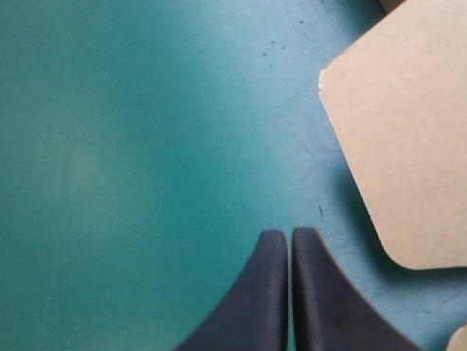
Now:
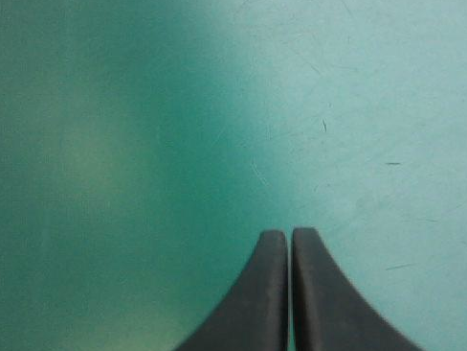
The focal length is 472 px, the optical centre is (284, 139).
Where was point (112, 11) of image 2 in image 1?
[112, 89]
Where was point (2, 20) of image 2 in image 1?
[3, 96]
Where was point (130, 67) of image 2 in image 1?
[131, 147]
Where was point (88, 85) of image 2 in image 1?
[89, 166]
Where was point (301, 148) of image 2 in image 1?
hidden
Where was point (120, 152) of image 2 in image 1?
[121, 235]
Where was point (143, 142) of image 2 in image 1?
[143, 225]
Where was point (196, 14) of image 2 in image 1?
[195, 94]
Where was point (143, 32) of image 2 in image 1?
[143, 111]
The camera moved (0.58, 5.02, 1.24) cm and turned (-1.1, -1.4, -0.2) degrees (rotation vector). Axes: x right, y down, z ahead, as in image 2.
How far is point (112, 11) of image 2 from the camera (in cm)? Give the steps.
In image 1: (112, 89)
Lens distortion: small
With the camera's turn undone = (112, 89) rotated by (1.1, 1.4, 0.2) degrees = (125, 80)
Disparity in y = 80 − 11 = 69 px
Pixels from centre = 80 − 139 = -59 px
Depth = (focal length × move down − pixels from centre × move ahead) / disparity = (472 × 5.02 − (-59) × 1.24) / 69 = (2369.44 − (-73.16)) / 69 = 2442.6 / 69 = 35.4 cm
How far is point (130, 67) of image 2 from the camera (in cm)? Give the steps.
In image 1: (131, 147)
Lens distortion: small
With the camera's turn undone = (131, 147) rotated by (1.1, 1.4, 0.2) degrees = (144, 137)
Disparity in y = 137 − 67 = 70 px
Pixels from centre = 137 − 139 = -2 px
Depth = (focal length × move down − pixels from centre × move ahead) / disparity = (472 × 5.02 − (-2) × 1.24) / 70 = (2369.44 − (-2.48)) / 70 = 2371.92 / 70 = 33.9 cm
